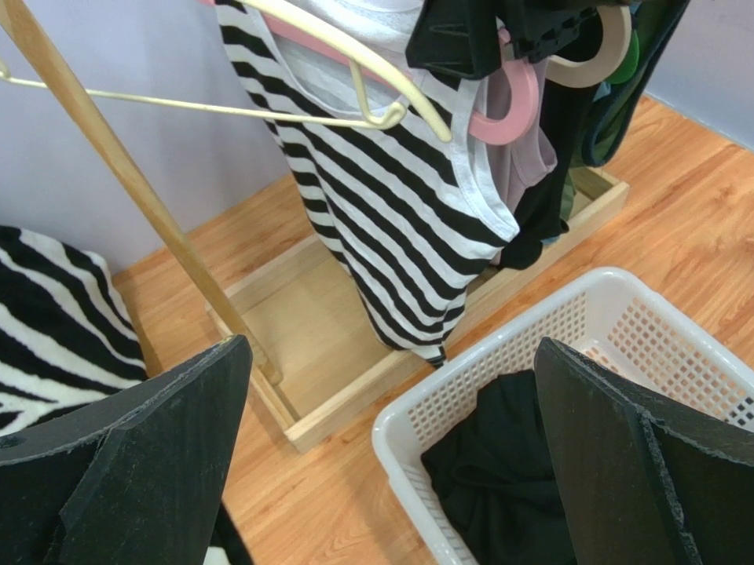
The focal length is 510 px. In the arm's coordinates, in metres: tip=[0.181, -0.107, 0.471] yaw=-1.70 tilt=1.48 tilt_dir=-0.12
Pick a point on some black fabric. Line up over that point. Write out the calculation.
Black fabric: at (487, 464)
Where the gripper would land: (442, 544)
Offset right in the image ≈ 0.047 m
Offset up in the image ≈ 0.077 m
Image right, in the arm's axes = (cos(yaw), sin(yaw)) = (cos(-1.70), sin(-1.70)) = (-0.129, -0.992)
Image up, in the arm's axes = (-sin(yaw), cos(yaw)) = (0.992, -0.129)
Move = offset right * image right + offset up * image up = 0.047 * (-0.129, -0.992) + 0.077 * (0.992, -0.129) = (0.070, -0.057) m
Target = tip + move = (0.181, -0.107) + (0.070, -0.057) = (0.251, -0.164) m
Distance to move = sqrt(0.070^2 + (-0.057)^2) = 0.090 m
Already lined up (within 0.02 m)? 0.090 >= 0.02, so no
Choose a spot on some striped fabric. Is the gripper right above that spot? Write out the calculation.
Striped fabric: at (410, 218)
Where the gripper would land: (442, 544)
Offset right in the image ≈ -0.008 m
Offset up in the image ≈ 0.205 m
Image right, in the arm's axes = (cos(yaw), sin(yaw)) = (cos(-1.70), sin(-1.70)) = (-0.129, -0.992)
Image up, in the arm's axes = (-sin(yaw), cos(yaw)) = (0.992, -0.129)
Move = offset right * image right + offset up * image up = -0.008 * (-0.129, -0.992) + 0.205 * (0.992, -0.129) = (0.204, -0.019) m
Target = tip + move = (0.181, -0.107) + (0.204, -0.019) = (0.385, -0.126) m
Distance to move = sqrt(0.204^2 + (-0.019)^2) = 0.205 m
Lined up (within 0.02 m)? 0.205 >= 0.02, so no
